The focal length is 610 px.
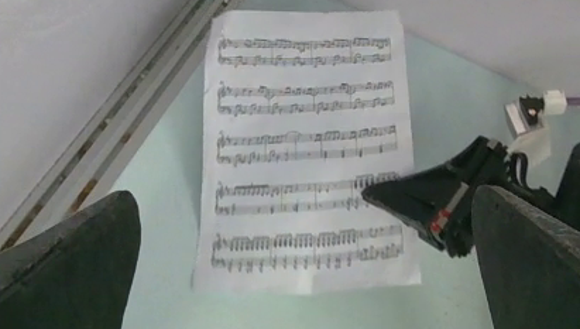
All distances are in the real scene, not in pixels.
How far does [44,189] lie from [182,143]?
0.145m

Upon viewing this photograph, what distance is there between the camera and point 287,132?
693mm

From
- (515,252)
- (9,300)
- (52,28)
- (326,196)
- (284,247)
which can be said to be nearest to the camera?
(9,300)

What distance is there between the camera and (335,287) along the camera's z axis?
1.963 feet

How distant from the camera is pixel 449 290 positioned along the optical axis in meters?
0.631

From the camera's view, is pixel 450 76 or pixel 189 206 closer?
pixel 189 206

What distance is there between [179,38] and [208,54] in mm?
84

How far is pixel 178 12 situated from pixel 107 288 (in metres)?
0.741

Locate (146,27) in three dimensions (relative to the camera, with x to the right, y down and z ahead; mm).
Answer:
(-174, -166, 730)

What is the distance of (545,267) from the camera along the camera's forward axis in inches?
4.06

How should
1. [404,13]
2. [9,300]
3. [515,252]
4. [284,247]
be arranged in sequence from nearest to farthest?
[9,300], [515,252], [284,247], [404,13]

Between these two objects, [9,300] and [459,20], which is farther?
[459,20]

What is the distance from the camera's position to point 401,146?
721 millimetres

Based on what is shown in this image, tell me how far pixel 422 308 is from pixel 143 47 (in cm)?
44.8

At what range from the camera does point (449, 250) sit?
0.518m

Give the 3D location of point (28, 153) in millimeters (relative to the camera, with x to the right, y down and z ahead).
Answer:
(-246, -11, 579)

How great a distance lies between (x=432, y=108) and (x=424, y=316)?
296mm

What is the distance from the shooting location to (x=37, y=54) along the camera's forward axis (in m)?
0.507

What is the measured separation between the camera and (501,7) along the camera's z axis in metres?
0.799

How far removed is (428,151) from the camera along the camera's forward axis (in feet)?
2.428

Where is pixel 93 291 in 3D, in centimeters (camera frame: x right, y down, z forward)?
(-3.8, 2.4, 12.0)

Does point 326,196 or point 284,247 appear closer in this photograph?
point 284,247

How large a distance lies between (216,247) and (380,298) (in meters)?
0.168
